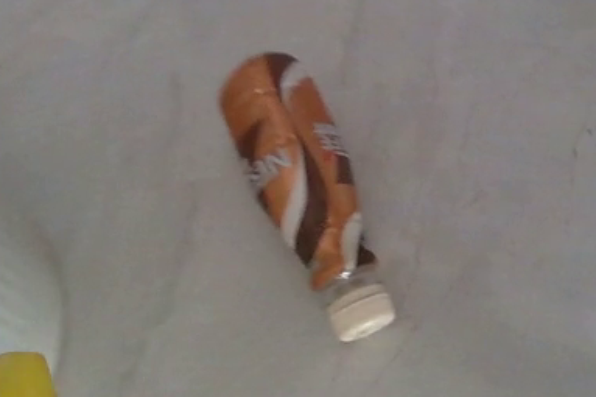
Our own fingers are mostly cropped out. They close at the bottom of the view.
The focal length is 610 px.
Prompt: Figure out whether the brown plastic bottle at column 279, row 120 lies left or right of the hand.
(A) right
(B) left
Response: (B)

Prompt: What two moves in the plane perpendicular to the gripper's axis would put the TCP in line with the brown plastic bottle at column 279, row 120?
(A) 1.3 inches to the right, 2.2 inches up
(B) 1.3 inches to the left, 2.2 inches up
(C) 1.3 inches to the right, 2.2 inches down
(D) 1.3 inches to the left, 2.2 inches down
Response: (D)

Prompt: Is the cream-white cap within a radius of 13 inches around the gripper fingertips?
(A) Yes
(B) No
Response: (A)

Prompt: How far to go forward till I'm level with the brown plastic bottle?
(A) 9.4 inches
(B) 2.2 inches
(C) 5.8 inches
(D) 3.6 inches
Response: (A)

